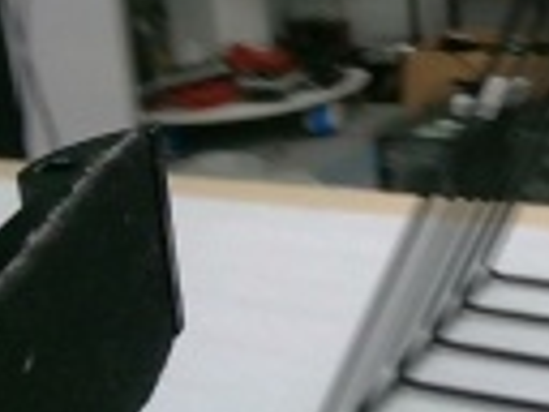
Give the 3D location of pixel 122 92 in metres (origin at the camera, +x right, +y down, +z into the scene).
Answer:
(-0.380, -0.300, 2.533)

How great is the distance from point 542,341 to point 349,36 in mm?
3270

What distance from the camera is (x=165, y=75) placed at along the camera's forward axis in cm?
313.4

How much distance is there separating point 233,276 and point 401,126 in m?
1.365

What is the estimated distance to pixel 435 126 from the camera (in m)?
1.729

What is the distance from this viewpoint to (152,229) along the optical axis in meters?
0.096

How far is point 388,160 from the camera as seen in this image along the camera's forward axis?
68.74 inches

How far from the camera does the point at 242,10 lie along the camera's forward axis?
3205mm

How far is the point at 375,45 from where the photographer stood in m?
3.547

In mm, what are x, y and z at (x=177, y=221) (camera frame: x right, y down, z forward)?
(-51, 7, 546)

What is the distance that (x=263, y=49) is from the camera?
3220 mm

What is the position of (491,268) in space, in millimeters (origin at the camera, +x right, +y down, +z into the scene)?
(101, 29, 429)

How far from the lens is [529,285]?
1.349 feet

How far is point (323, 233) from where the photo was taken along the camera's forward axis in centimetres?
49.9

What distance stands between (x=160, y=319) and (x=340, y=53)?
11.177 feet

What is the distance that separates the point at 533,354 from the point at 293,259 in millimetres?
150
